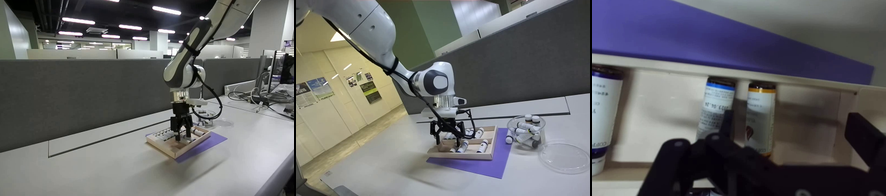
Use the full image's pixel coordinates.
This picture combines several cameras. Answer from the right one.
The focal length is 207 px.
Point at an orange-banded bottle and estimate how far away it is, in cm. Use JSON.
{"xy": [760, 119], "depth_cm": 16.8}
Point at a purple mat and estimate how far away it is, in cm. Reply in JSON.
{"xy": [655, 29], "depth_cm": 17.0}
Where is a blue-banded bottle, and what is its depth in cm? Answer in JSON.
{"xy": [715, 105], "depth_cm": 15.9}
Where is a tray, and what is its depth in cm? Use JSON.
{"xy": [663, 114], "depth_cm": 17.4}
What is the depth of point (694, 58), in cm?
17.8
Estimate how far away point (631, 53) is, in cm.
16.7
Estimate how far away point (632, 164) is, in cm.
17.1
